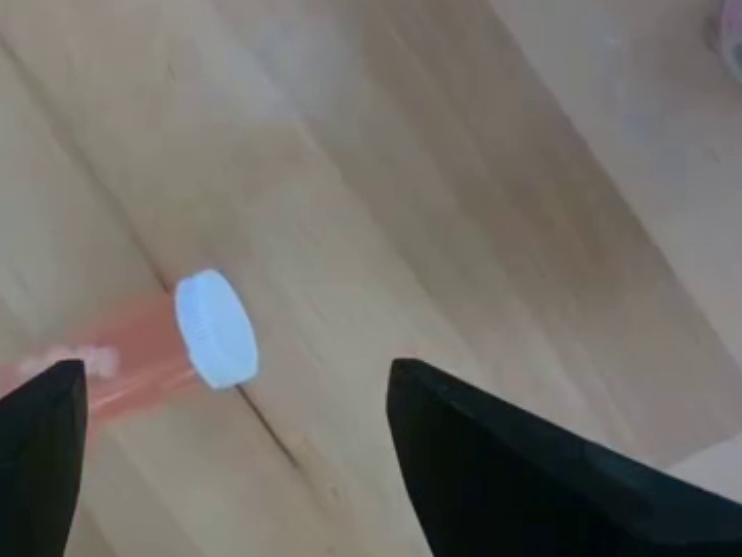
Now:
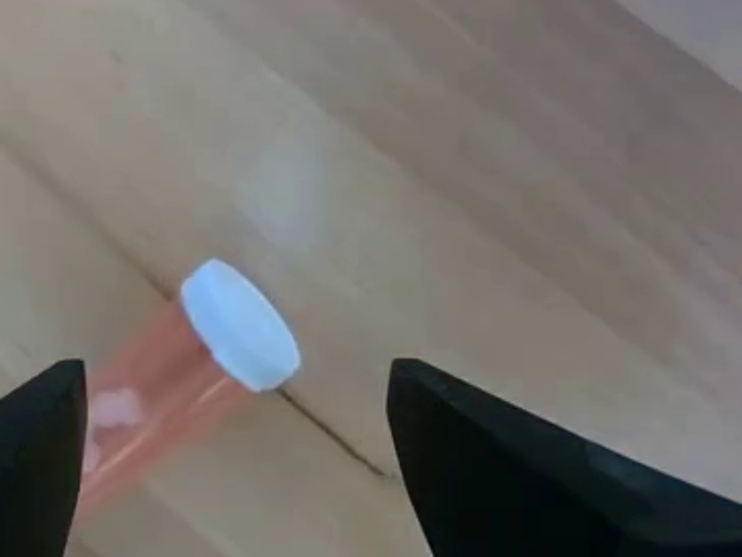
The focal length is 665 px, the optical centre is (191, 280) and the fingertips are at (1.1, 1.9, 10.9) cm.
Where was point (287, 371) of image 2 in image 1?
[245, 376]
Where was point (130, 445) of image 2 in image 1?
[106, 398]
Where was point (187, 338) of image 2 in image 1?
[170, 330]
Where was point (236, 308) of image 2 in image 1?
[215, 313]
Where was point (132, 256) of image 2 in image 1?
[135, 234]
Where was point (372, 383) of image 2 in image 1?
[311, 389]
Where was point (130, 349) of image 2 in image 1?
[118, 317]
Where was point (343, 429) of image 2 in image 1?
[276, 423]
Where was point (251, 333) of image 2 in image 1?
[222, 337]
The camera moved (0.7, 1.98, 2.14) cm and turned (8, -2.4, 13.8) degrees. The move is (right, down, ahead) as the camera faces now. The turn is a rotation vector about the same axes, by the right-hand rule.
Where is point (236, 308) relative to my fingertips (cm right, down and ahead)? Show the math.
Same point in image 1: (215, 313)
Lens distortion: small
With the camera's turn undone = (215, 313) rotated by (-8, 2.4, -13.8) degrees = (262, 396)
Parallax in y = 396 - 308 = 88 px
Pixels from centre = 396 - 280 = 116 px
Depth = (focal length × move down - pixels from centre × move ahead) / parallax = (665 × 1.98 - 116 × 2.14) / 88 = (1316.7 - 248.24) / 88 = 1068.46 / 88 = 12.1 cm
Right of the camera = (x - centre x) × depth / focal length = (236 - 191) × 12.1 / 665 = 0.8 cm
Down from the camera = (y - centre y) × depth / focal length = (308 - 280) × 12.1 / 665 = 0.5 cm
Offset = (right, down, depth) - fingertips = (0.8, 0.5, 12.1) - (1.1, 1.9, 10.9) = (-0.3, -1.4, 1.2) cm
Between the fingers? no
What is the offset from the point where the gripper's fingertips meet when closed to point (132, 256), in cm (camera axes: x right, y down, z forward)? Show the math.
Same point in image 1: (135, 234)
Lens distortion: small
With the camera's turn undone = (135, 234) rotated by (-8, 2.4, -13.8) degrees = (164, 337)
Parallax in y = 337 - 256 = 81 px
Pixels from centre = 337 - 280 = 57 px
Depth = (focal length × move down - pixels from centre × move ahead) / parallax = (665 × 1.98 - 57 × 2.14) / 81 = (1316.7 - 121.98) / 81 = 1194.72 / 81 = 14.7 cm
Right of the camera = (x - centre x) × depth / focal length = (132 - 191) × 14.7 / 665 = -1.3 cm
Down from the camera = (y - centre y) × depth / focal length = (256 - 280) × 14.7 / 665 = -0.5 cm
Offset = (right, down, depth) - fingertips = (-1.3, -0.5, 14.7) - (1.1, 1.9, 10.9) = (-2.4, -2.4, 3.8) cm
Between the fingers? no
